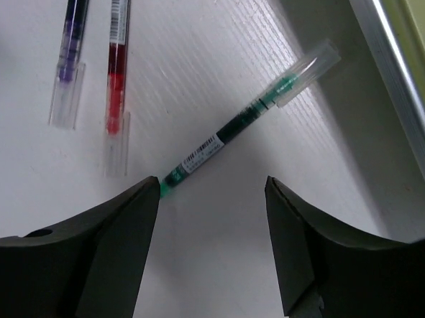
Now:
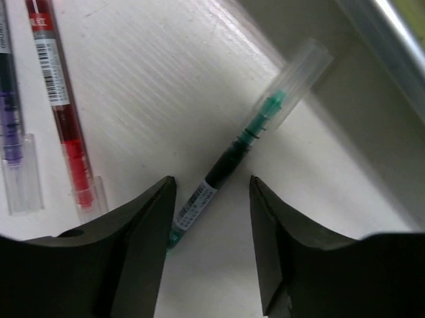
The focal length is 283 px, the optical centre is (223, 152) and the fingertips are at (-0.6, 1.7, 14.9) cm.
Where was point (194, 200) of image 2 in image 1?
[203, 148]
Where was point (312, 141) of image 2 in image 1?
[309, 123]
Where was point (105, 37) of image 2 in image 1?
[167, 0]
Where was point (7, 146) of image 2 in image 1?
[64, 66]
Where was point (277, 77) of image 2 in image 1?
[293, 64]
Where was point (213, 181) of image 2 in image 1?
[222, 136]
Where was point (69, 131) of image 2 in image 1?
[117, 66]
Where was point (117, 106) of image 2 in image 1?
[160, 57]
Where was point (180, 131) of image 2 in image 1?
[206, 89]
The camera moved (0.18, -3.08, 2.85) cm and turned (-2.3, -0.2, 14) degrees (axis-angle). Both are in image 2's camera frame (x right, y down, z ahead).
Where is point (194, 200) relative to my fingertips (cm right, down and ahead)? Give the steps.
Same point in image 1: (203, 148)
Lens distortion: small
Corrected for the turn = (203, 148) rotated by (2.3, 0.2, -14) degrees = (202, 142)
Disparity in y = 142 − 200 = -58 px
Pixels from centre = 142 − 152 = -10 px
Depth = (focal length × move down − pixels from centre × move ahead) ÷ disparity = (283 × (-3.08) − (-10) × 2.85) ÷ (-58) = (-871.64 − (-28.5)) ÷ (-58) = -843.14 ÷ (-58) = 14.5 cm
Right of the camera = (x − centre x) × depth ÷ focal length = (194 − 223) × 14.5 ÷ 283 = -1.5 cm
Down from the camera = (y − centre y) × depth ÷ focal length = (200 − 152) × 14.5 ÷ 283 = 2.5 cm
From the fingertips = (right, down, depth) − fingertips = (-1.5, 2.5, 14.5) − (-0.6, 1.7, 14.9) = (-0.9, 0.8, -0.4) cm
Between the fingers? yes
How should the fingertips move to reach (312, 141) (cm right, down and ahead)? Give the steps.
Same point in image 1: (309, 123)
Lens distortion: small
Corrected for the turn = (309, 123) rotated by (2.3, 0.2, -14) degrees = (300, 91)
Disparity in y = 91 − 141 = -50 px
Pixels from centre = 91 − 152 = -61 px
Depth = (focal length × move down − pixels from centre × move ahead) ÷ disparity = (283 × (-3.08) − (-61) × 2.85) ÷ (-50) = (-871.64 − (-173.85)) ÷ (-50) = -697.79 ÷ (-50) = 14.0 cm
Right of the camera = (x − centre x) × depth ÷ focal length = (312 − 223) × 14.0 ÷ 283 = 4.4 cm
Down from the camera = (y − centre y) × depth ÷ focal length = (141 − 152) × 14.0 ÷ 283 = -0.5 cm
From the fingertips = (right, down, depth) − fingertips = (4.4, -0.5, 14.0) − (-0.6, 1.7, 14.9) = (5.0, -2.2, -0.9) cm
Between the fingers? no
